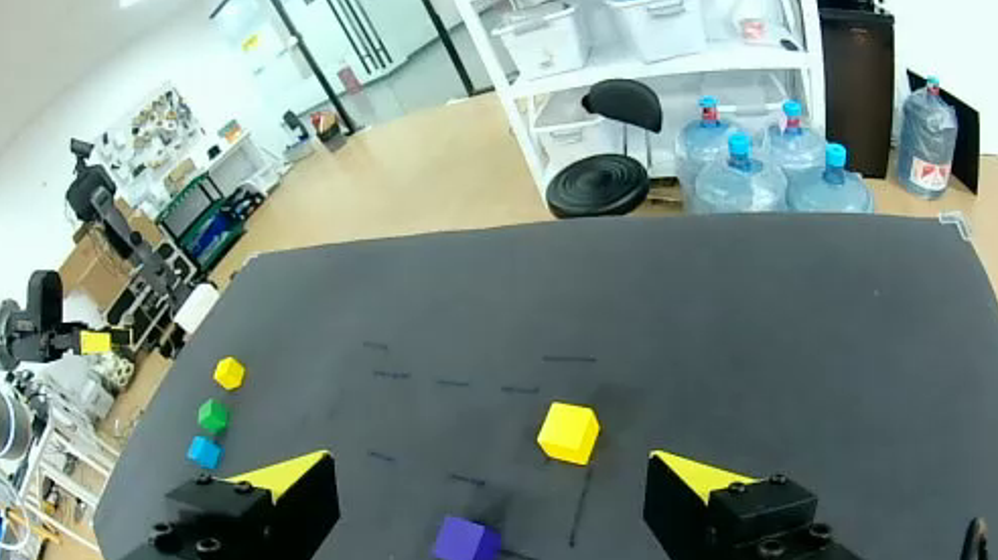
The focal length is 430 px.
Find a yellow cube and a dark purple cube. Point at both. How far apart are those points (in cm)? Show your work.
Yellow cube: at (571, 429), depth ≈ 27.4 cm
Dark purple cube: at (467, 544), depth ≈ 24.0 cm
Difference in the image plane ≈ 9.6 cm
Depth difference = 27.4 - 24.0 = 3.4 cm
Straight-line distance = sqrt(difference in the image plane^2 + depth difference^2) = sqrt(9.6^2 + 3.4^2) = 10.2 cm
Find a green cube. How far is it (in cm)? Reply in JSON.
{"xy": [216, 418], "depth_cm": 45.3}
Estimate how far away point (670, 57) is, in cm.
113.6
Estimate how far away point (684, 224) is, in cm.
39.8
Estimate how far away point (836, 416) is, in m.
0.218
